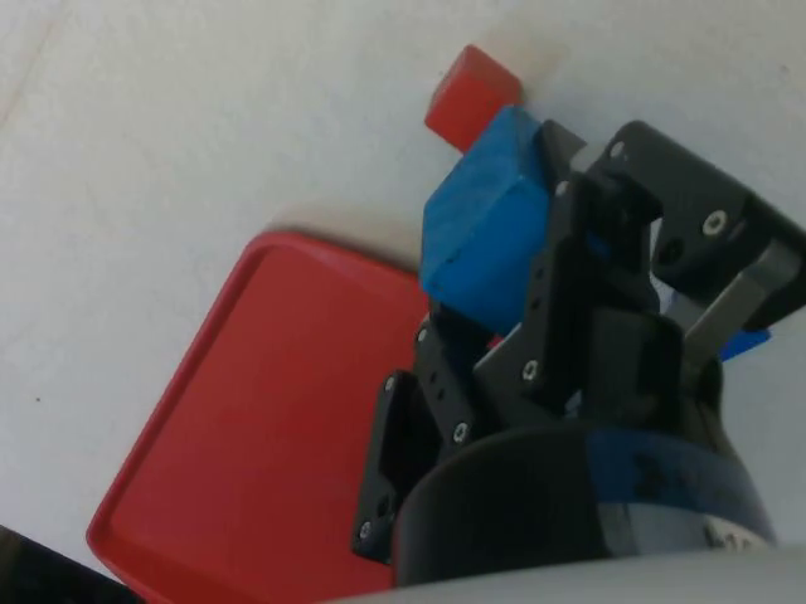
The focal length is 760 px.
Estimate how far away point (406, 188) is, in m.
0.364
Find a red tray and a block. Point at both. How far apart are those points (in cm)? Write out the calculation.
Red tray: pixel (228, 506), depth ≈ 54.1 cm
Block: pixel (476, 87), depth ≈ 30.0 cm
Difference in the image plane ≈ 27.0 cm
Depth difference = 54.1 − 30.0 = 24.1 cm
Straight-line distance = √(difference in the image plane² + depth difference²) = √(27.0² + 24.1²) = 36.2 cm
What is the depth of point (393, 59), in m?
0.326
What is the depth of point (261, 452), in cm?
50.0
